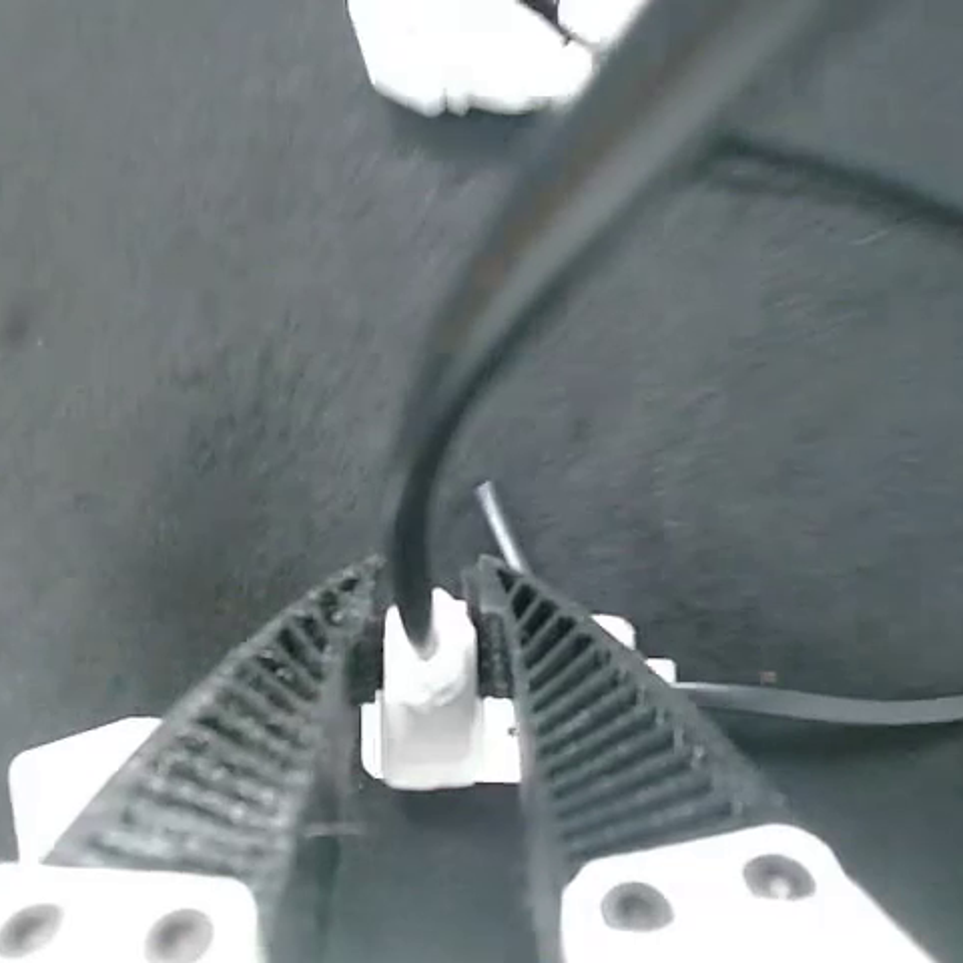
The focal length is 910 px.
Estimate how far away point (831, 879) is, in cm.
7.5
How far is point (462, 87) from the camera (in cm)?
20.4
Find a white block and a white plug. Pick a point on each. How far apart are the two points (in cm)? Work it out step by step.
White block: at (438, 749), depth ≈ 12.4 cm
White plug: at (426, 673), depth ≈ 11.9 cm
Difference in the image plane ≈ 1.2 cm
Depth difference = 12.4 − 11.9 = 0.5 cm
Distance = √(difference in the image plane² + depth difference²) = √(1.2² + 0.5²) = 1.3 cm
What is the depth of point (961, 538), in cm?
17.9
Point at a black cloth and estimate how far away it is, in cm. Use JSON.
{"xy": [105, 301], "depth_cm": 22.1}
